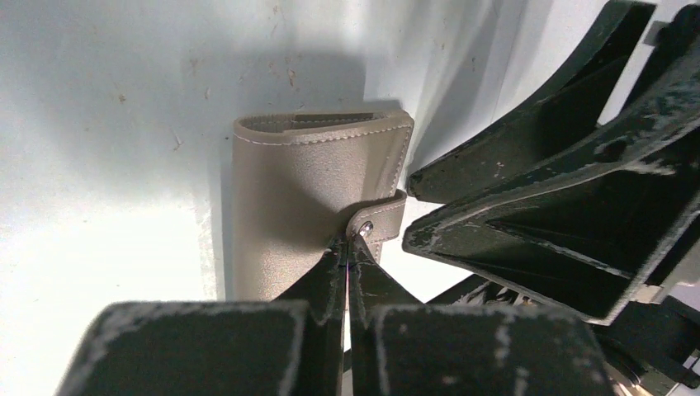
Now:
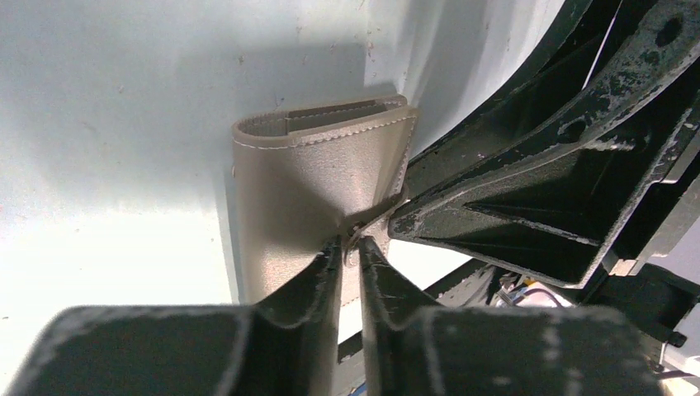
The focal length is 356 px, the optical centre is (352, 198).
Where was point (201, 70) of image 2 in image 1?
[72, 112]
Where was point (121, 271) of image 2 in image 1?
[0, 325]
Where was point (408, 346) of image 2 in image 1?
on the gripper
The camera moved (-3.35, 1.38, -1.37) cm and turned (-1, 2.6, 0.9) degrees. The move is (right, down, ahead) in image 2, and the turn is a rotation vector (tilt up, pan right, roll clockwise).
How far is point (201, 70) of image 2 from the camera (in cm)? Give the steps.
Same point in image 1: (72, 112)
Lens distortion: small
Without the rotation = (72, 112) rotated by (1, -2.6, -0.9) degrees = (42, 107)
Disparity in x = 42 - 201 = -159 px
Pixels from centre = 42 - 352 = -310 px
Depth = (focal length × move right - pixels from centre × move ahead) / disparity = (356 × (-3.35) - (-310) × (-1.37)) / (-159) = (-1192.6 - 424.7) / (-159) = -1617.3 / (-159) = 10.2 cm
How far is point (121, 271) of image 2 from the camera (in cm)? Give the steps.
Same point in image 1: (0, 325)
Lens distortion: small
Without the rotation = (0, 325) rotated by (1, -2.6, -0.9) degrees = (-29, 330)
Disparity in x = -29 - 121 = -150 px
Pixels from centre = -29 - 352 = -381 px
Depth = (focal length × move right - pixels from centre × move ahead) / disparity = (356 × (-3.35) - (-381) × (-1.37)) / (-150) = (-1192.6 - 521.97) / (-150) = -1714.57 / (-150) = 11.4 cm
